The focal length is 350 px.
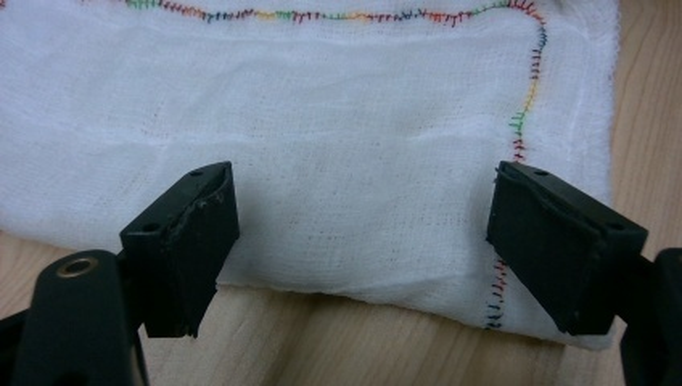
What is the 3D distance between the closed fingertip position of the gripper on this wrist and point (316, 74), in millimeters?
50

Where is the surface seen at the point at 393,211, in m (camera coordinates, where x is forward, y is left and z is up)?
(0.095, -0.015, -0.005)

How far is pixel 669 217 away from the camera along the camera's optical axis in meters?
0.107

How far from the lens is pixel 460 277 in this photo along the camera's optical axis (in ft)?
0.285

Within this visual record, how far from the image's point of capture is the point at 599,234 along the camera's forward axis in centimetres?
6.3

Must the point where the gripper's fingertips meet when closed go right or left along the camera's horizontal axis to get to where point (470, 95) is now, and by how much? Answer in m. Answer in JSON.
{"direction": "right", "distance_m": 0.030}

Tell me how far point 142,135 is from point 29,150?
39 millimetres

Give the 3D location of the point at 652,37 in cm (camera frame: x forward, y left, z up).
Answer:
(13.6, -12.2, 6.1)

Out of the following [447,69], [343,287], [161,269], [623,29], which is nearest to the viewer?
[161,269]

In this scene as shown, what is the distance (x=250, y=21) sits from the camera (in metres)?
0.134

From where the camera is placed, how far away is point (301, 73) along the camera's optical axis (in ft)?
0.385

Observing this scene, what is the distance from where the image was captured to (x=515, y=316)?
0.085 metres

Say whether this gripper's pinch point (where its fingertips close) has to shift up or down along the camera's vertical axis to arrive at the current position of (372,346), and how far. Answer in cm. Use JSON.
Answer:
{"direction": "down", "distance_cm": 3.7}

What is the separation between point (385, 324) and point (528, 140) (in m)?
0.067

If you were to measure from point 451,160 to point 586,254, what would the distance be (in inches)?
1.68

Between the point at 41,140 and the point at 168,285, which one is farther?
the point at 41,140

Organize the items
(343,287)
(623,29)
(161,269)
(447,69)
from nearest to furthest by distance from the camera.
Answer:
(161,269)
(343,287)
(447,69)
(623,29)

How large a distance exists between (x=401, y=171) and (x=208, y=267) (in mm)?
57

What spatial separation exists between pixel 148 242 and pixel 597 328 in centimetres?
8.8

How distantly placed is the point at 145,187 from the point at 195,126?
25 millimetres

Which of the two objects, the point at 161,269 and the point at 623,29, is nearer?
the point at 161,269

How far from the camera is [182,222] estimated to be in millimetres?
70

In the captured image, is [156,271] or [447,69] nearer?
[156,271]

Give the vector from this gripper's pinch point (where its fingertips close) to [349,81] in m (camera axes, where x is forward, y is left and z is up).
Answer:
(0.001, 0.007, 0.043)

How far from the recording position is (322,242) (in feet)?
0.304

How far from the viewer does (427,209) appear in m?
0.094

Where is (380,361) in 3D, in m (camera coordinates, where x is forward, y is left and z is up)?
(0.096, -0.011, -0.047)
